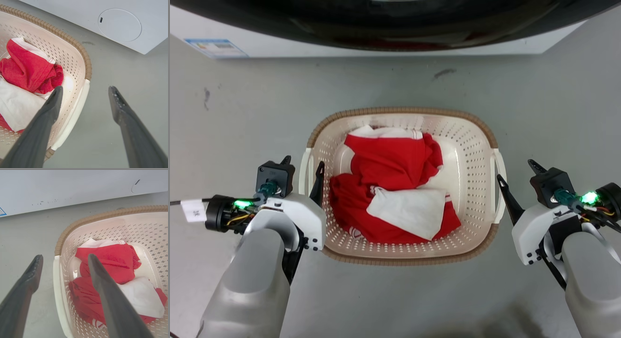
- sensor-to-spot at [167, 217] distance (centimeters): 26.6
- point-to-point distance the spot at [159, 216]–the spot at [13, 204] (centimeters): 36.8
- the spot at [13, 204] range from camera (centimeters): 29.5
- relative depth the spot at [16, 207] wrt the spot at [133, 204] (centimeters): -12.5
